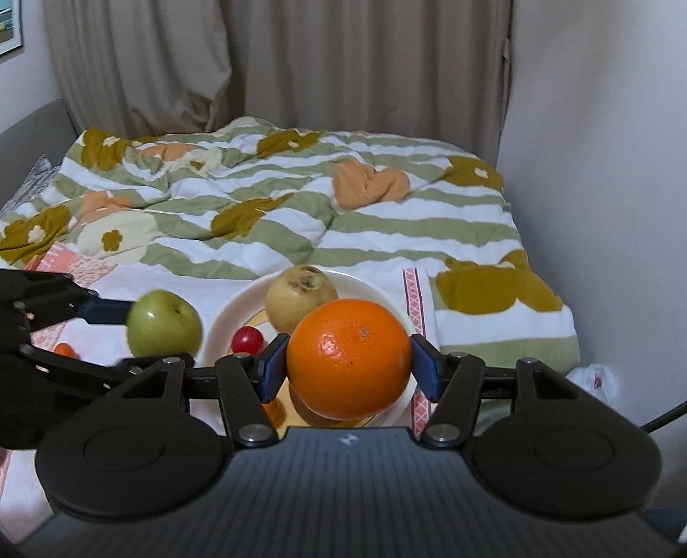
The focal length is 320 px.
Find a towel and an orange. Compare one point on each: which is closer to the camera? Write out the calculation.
Towel: at (91, 338), depth ≈ 29.8 cm
Orange: at (349, 359), depth ≈ 11.4 cm
Depths: 11.4 < 29.8
Closer to the camera: orange
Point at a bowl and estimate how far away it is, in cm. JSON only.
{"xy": [247, 308], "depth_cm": 32.3}
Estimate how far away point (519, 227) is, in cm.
100.1
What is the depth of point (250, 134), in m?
1.12
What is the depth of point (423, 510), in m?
0.04
